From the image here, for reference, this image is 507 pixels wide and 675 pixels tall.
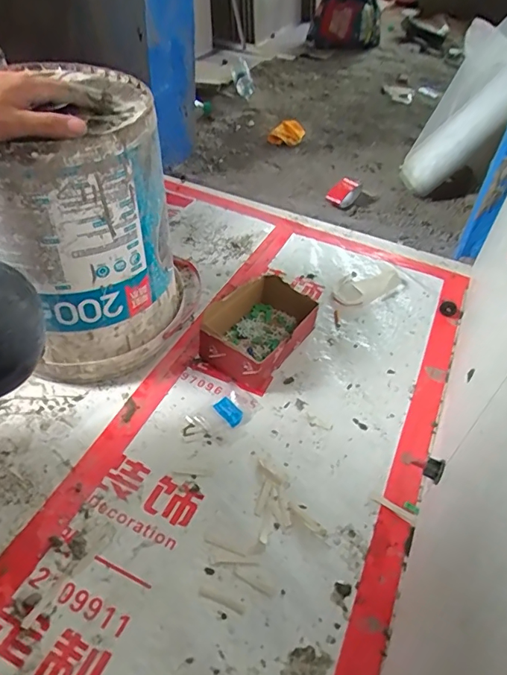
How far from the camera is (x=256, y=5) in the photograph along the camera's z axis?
2.152 meters

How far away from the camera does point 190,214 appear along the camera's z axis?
1120 mm

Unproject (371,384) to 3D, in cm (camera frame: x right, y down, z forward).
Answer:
(19.4, 7.8, 78.8)

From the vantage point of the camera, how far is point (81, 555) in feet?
1.864

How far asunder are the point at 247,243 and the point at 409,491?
0.603 meters

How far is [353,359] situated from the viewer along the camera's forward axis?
829 millimetres

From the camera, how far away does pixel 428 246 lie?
117.8 cm

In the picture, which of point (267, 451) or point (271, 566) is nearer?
point (271, 566)

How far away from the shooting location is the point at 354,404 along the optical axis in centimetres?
75.9

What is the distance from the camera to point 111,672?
491mm

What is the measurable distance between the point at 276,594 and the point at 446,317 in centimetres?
61.3

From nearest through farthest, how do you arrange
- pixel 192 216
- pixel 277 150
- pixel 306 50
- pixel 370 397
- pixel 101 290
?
pixel 101 290 < pixel 370 397 < pixel 192 216 < pixel 277 150 < pixel 306 50

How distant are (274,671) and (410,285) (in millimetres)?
717

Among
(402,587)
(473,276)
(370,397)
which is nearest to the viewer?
(402,587)

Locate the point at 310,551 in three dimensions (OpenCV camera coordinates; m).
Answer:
(0.070, 0.263, 0.591)

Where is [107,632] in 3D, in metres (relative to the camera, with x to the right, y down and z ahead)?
(-0.156, 0.317, 0.516)

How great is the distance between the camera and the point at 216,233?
106.9 cm

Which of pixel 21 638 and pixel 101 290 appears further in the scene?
pixel 101 290

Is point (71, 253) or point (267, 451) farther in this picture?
point (267, 451)

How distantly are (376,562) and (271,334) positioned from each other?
1.301ft

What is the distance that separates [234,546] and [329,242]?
0.715 m

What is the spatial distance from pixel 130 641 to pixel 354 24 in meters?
2.491

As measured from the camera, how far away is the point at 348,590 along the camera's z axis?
0.563 meters
